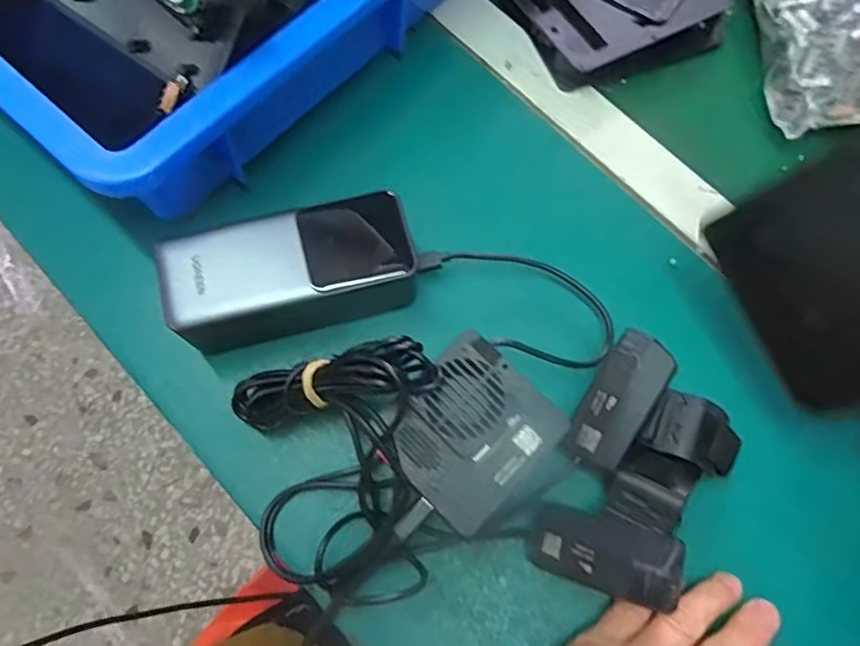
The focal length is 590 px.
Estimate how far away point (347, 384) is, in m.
0.27
